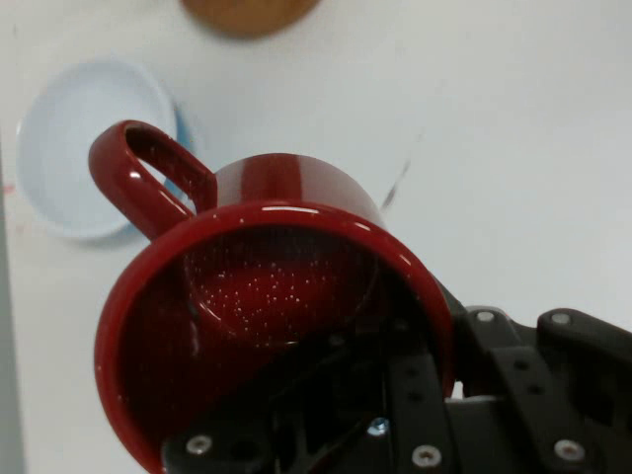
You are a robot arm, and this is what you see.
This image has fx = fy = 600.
shallower of pixel x=25, y=56 and pixel x=403, y=257: pixel x=403, y=257
distance from camera to pixel x=338, y=143: 455 mm
camera range to pixel x=142, y=112: 479 mm
more remote of pixel x=231, y=306 and pixel x=615, y=23: pixel x=615, y=23
camera depth of pixel x=410, y=166: 435 mm
